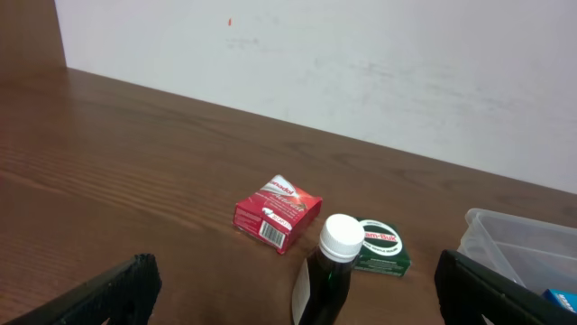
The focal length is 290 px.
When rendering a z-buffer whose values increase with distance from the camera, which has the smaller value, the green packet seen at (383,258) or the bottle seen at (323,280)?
the bottle
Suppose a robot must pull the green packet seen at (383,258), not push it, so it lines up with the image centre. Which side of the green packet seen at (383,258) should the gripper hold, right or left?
left
